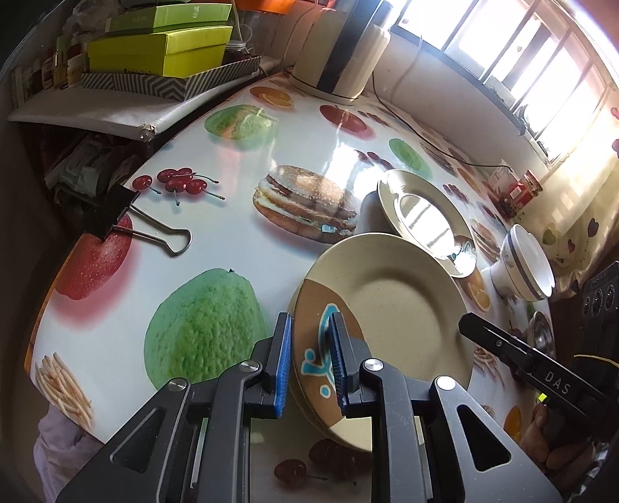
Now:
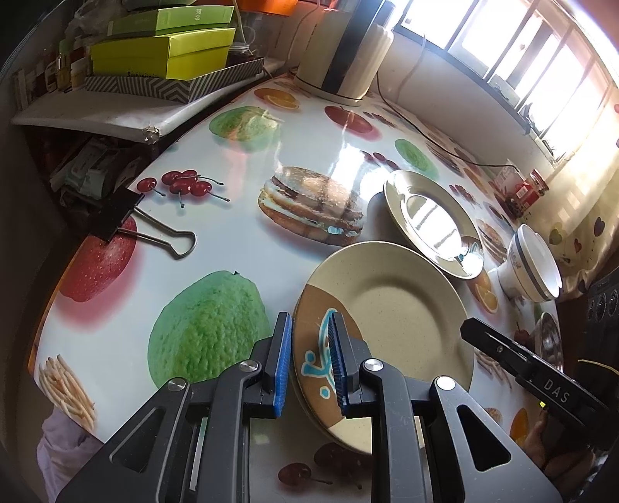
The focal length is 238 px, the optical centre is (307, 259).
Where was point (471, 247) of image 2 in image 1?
[464, 246]
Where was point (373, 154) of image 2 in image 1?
[367, 153]
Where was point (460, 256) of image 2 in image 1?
[453, 255]
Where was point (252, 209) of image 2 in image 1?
[247, 207]
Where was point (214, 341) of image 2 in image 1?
[209, 338]
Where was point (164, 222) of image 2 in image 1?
[159, 220]
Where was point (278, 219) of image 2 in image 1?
[272, 217]
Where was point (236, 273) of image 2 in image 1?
[231, 271]
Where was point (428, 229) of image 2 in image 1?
[421, 228]
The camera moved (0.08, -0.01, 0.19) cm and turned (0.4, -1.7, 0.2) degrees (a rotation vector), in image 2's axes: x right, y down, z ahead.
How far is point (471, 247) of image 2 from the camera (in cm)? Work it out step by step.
Same point in image 1: (464, 246)
Lens distortion: too large to triangulate
Depth ≈ 23.0 cm
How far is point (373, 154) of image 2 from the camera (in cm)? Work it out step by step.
Same point in image 1: (367, 153)
Lens distortion: too large to triangulate
Depth ≈ 28.6 cm
